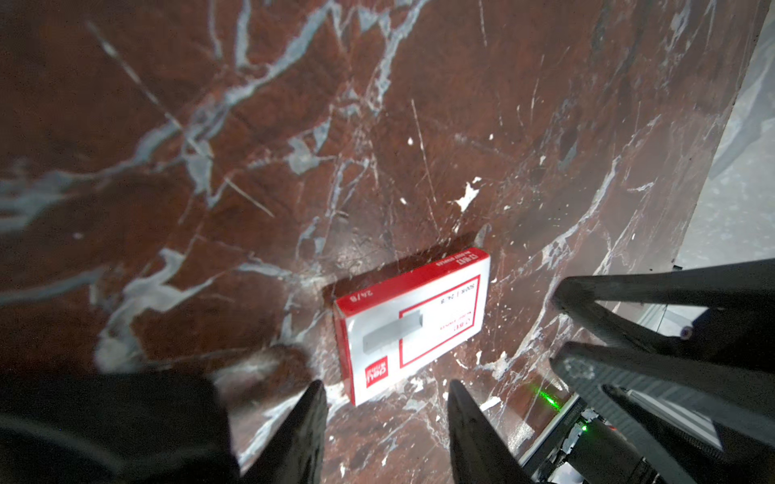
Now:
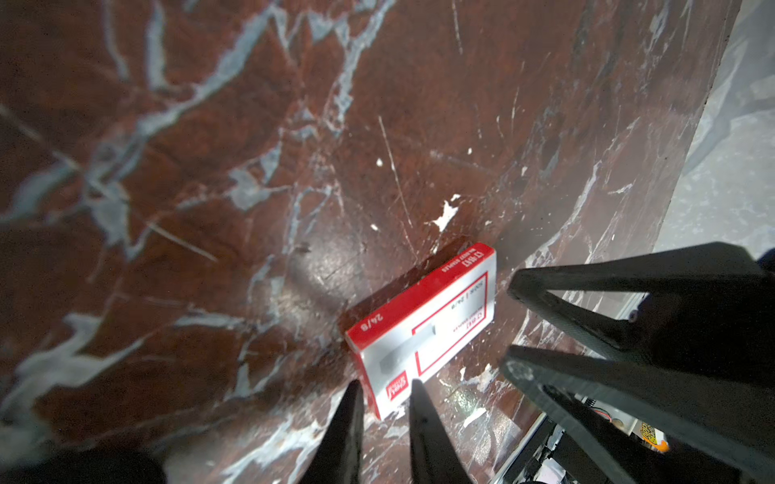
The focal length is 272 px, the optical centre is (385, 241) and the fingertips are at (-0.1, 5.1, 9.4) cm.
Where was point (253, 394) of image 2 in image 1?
[293, 344]
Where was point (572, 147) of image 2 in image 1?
[591, 140]
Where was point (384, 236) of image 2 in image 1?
[412, 210]
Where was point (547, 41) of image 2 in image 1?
[566, 36]
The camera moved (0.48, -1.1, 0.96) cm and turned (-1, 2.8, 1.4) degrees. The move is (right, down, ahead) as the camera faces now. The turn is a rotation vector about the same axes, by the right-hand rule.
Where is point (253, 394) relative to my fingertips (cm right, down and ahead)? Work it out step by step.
In image 1: (293, 344)
Lens distortion: small
Without the rotation = (293, 344) rotated by (1, -2.8, -1.4) degrees = (281, 343)
Shift in y = 343 - 394 = -51 px
Pixels from centre = 343 - 241 = 102 px
Depth = (focal length * move down - pixels from centre * move ahead) / shift = (272 * (-1.1) - 102 * 0.96) / (-51) = (-299.2 - 97.92) / (-51) = -397.12 / (-51) = 7.8 cm
Right of the camera ~ -3.8 cm
Down from the camera ~ 4.1 cm
From the fingertips = (right, down, depth) - fingertips = (-3.8, 4.1, 7.8) - (-0.1, 5.1, 9.4) = (-3.7, -1.0, -1.6) cm
Between the fingers? maybe
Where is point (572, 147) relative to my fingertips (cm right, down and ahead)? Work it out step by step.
In image 1: (591, 140)
Lens distortion: small
Without the rotation = (591, 140) rotated by (1, -2.8, -1.4) degrees = (570, 133)
Shift in y = 133 - 147 = -14 px
Pixels from centre = 133 - 241 = -108 px
Depth = (focal length * move down - pixels from centre * move ahead) / shift = (272 * (-1.1) - (-108) * 0.96) / (-14) = (-299.2 - (-103.68)) / (-14) = -195.52 / (-14) = 14.0 cm
Right of the camera ~ 9.7 cm
Down from the camera ~ -4.5 cm
From the fingertips = (right, down, depth) - fingertips = (9.7, -4.5, 14.0) - (-0.1, 5.1, 9.4) = (9.8, -9.6, 4.6) cm
Between the fingers? no
